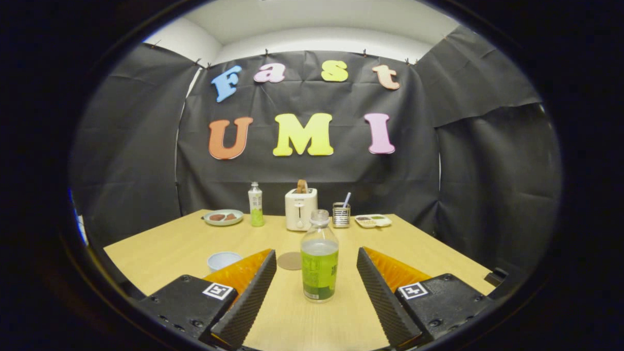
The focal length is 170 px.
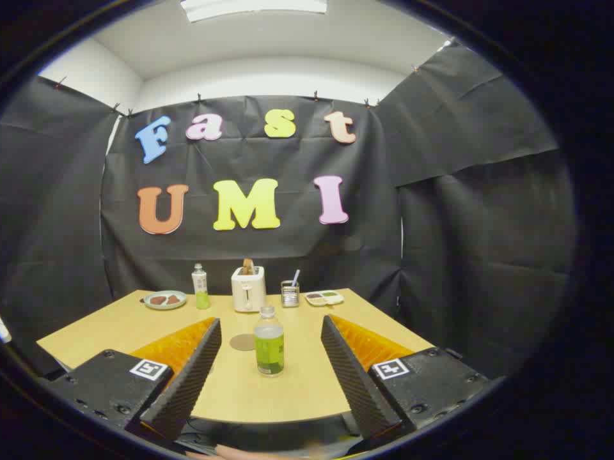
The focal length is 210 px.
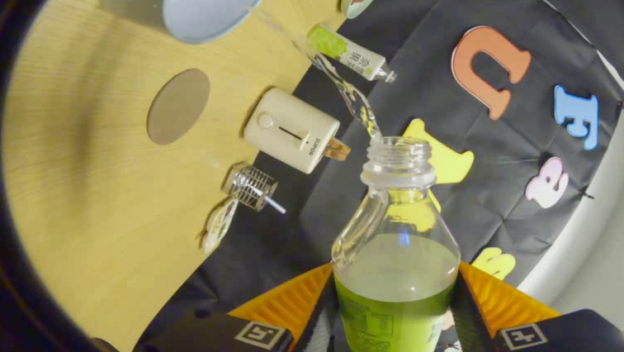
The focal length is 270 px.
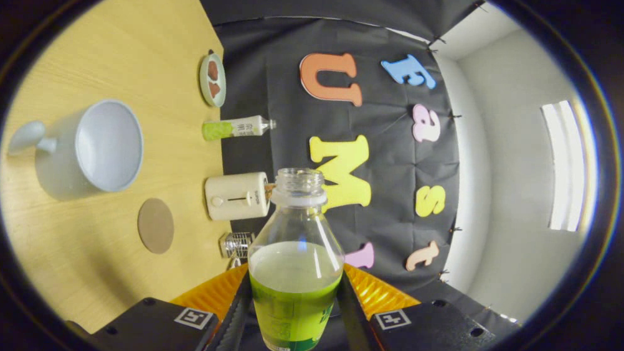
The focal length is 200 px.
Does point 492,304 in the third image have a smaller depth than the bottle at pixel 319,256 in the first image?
Yep.
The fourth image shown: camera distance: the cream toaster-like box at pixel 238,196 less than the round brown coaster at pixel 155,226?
Nope.
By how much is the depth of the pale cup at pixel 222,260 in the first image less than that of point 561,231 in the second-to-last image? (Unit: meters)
0.565 m.
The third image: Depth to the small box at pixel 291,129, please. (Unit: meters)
0.483 m.
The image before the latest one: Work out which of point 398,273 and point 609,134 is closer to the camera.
Point 398,273.
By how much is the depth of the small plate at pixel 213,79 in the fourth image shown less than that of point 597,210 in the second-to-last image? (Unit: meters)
0.192 m.
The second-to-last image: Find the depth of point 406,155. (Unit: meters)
0.101 m.
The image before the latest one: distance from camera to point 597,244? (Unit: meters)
0.721 m.
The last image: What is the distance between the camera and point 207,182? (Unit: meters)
0.465 m.
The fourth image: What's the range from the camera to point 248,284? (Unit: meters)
0.110 m.
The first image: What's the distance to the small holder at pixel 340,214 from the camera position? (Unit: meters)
0.655 m.
